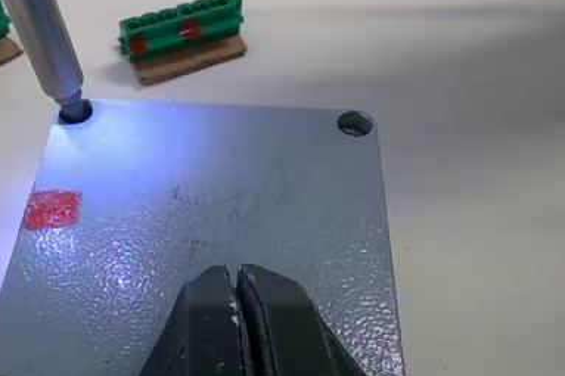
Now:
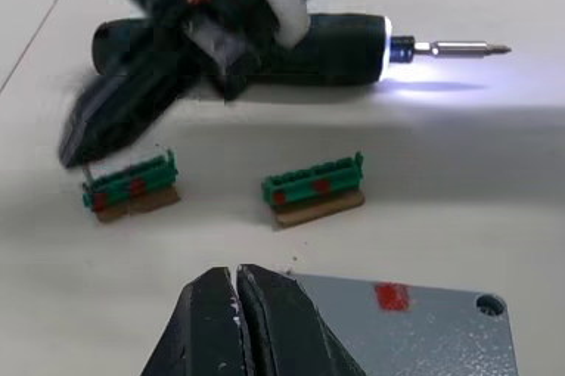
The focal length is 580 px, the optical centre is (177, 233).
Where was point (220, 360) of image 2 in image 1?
on the gripper
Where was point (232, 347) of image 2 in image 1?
on the gripper
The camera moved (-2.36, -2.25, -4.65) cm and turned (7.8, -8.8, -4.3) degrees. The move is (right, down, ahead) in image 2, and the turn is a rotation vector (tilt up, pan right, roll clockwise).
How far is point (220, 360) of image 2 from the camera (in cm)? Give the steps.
Same point in image 1: it moves with the camera, so can't triangulate
Depth by eye ≈ 6.9 cm
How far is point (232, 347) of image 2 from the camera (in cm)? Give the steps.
Same point in image 1: it moves with the camera, so can't triangulate
Depth by eye ≈ 7.1 cm
